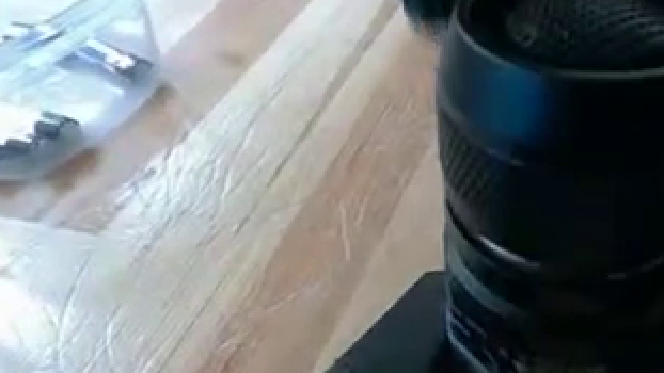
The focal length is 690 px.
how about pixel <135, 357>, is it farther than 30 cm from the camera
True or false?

False.

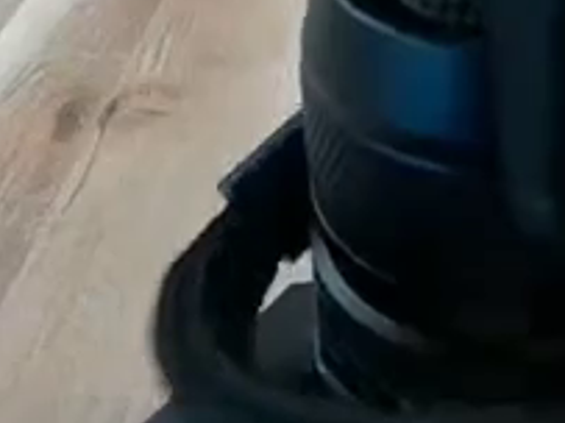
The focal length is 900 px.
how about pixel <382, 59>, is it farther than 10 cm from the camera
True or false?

False.

